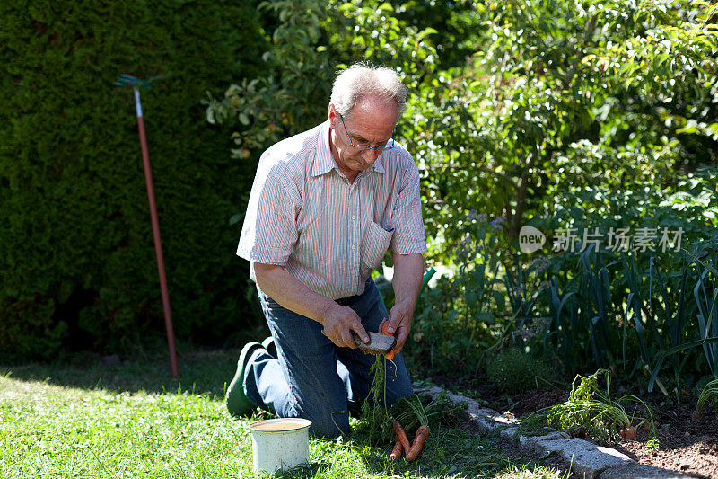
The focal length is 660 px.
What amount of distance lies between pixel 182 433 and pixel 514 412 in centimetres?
134

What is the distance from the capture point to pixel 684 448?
81.6 inches

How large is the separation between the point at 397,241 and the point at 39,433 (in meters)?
1.63

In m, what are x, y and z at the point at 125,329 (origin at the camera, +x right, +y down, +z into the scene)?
(-1.49, 0.57, 4.22)

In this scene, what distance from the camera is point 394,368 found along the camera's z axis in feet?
8.93

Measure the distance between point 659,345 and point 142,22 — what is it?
11.2ft

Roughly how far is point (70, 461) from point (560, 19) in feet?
11.7

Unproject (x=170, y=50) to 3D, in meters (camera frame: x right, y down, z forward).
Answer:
(-1.19, -1.19, 4.16)

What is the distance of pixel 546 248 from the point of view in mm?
4098

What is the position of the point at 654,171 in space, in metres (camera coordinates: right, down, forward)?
(1.78, -0.41, 3.98)

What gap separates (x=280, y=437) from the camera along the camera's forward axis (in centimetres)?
217

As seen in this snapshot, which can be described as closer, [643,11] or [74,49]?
[643,11]

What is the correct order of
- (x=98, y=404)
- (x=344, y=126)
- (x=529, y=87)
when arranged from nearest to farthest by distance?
(x=344, y=126) < (x=98, y=404) < (x=529, y=87)

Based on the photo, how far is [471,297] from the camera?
3.30m

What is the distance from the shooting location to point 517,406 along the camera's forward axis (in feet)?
8.96

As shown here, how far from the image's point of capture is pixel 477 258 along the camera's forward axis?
143 inches

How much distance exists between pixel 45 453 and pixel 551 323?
2156mm

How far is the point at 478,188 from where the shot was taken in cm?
425

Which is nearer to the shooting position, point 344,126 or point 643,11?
point 344,126

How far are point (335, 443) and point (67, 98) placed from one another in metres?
2.70

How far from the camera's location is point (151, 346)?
4.27 metres

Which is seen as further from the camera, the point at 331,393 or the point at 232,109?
the point at 232,109

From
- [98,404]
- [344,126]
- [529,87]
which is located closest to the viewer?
[344,126]
